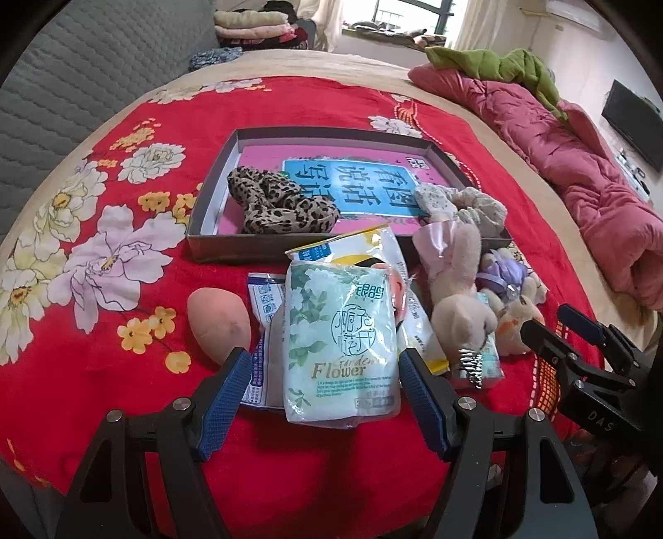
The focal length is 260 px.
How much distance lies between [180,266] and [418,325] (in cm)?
17.8

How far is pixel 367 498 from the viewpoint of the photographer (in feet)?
0.381

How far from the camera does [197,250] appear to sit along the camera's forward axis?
18.0 cm

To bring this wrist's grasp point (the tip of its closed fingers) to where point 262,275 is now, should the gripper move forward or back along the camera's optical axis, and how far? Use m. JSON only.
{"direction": "forward", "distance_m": 0.059}

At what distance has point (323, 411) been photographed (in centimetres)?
10.2

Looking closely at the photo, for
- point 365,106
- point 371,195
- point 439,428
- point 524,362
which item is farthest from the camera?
point 365,106

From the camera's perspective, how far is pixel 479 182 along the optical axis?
338mm

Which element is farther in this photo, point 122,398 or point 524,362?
point 524,362

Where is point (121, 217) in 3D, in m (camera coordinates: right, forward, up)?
(-0.227, 0.208, 0.074)

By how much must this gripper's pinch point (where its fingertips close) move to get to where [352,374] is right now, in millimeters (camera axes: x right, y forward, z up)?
(12, -21, -6)

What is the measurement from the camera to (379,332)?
119 millimetres

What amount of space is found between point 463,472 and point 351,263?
13.7cm

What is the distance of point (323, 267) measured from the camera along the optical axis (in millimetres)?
130

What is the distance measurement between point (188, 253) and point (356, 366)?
0.554ft

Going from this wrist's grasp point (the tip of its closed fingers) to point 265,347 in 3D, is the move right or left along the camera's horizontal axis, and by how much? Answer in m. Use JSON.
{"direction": "left", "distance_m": 0.034}

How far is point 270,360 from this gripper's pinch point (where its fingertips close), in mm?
33

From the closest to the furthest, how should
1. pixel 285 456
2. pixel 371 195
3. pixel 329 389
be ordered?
pixel 329 389 < pixel 285 456 < pixel 371 195

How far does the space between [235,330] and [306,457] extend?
3.50 inches

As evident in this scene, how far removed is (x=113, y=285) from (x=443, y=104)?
1.019 m

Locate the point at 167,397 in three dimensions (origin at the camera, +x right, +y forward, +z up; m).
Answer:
(-0.104, 0.132, -0.074)

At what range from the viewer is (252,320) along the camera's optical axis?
0.171 meters

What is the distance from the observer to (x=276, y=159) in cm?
30.1

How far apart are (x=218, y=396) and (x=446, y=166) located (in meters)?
0.384

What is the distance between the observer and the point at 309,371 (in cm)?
10.8

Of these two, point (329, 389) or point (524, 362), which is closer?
point (329, 389)

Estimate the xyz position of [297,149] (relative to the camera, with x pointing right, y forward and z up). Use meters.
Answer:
(-0.041, 0.322, 0.188)

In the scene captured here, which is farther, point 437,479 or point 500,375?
point 500,375
